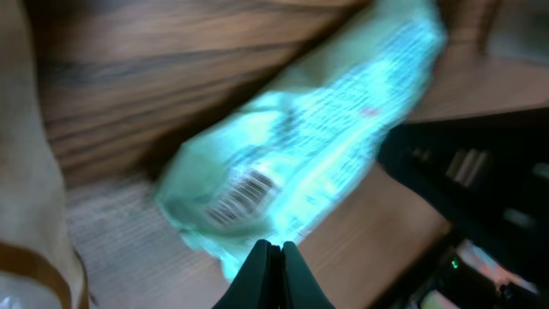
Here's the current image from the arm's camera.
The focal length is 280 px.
the barcode at pixel (x=238, y=204) lateral displacement: Left by 1 cm.
distance, fingertips to the bag at pixel (x=262, y=174): 3 cm.
the barcode at pixel (x=238, y=204) above/below tool axis (wrist cam): Up by 2 cm.
